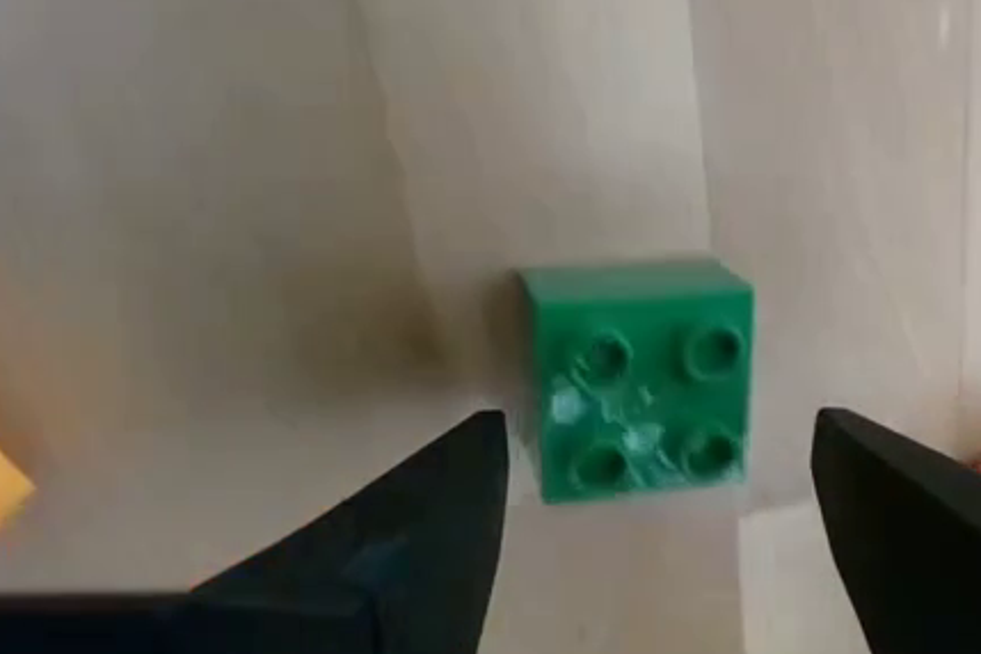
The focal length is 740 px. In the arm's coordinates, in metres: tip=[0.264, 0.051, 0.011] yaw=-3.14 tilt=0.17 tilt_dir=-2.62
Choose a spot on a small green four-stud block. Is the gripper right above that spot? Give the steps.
Small green four-stud block: at (636, 385)
Going straight down, the gripper lands at: (662, 455)
Offset right in the image ≈ -0.004 m
Offset up in the image ≈ 0.011 m
Image right, in the arm's axes = (cos(yaw), sin(yaw)) = (cos(-3.14), sin(-3.14)) = (-1.000, -0.002)
Image up, in the arm's axes = (-sin(yaw), cos(yaw)) = (0.002, -1.000)
Move = offset right · image right + offset up · image up = -0.004 · (-1.000, -0.002) + 0.011 · (0.002, -1.000) = (0.004, -0.011) m
Target = tip + move = (0.264, 0.051) + (0.004, -0.011) = (0.268, 0.040) m
Length of the move = √(0.004² + (-0.011)²) = 0.012 m
Lined up (within 0.02 m)? 0.012 < 0.02, so yes
